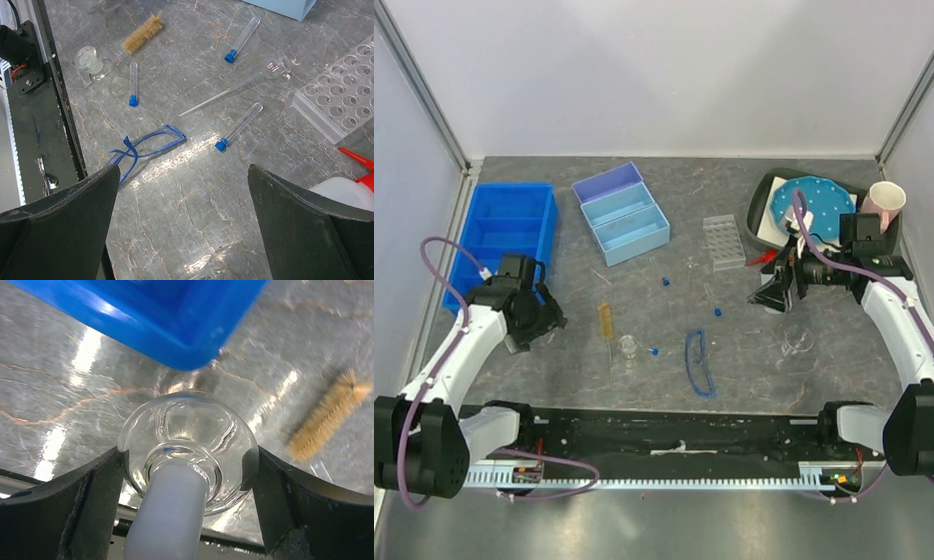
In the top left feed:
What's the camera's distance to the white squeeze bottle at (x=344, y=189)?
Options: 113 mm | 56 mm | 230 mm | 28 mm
230 mm
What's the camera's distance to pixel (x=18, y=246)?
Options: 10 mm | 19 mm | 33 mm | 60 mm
60 mm
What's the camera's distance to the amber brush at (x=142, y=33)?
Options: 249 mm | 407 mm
407 mm
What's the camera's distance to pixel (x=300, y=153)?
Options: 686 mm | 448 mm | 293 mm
293 mm
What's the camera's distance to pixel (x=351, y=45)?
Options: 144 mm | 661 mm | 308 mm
308 mm
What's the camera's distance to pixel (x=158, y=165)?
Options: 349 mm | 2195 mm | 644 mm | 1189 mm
349 mm
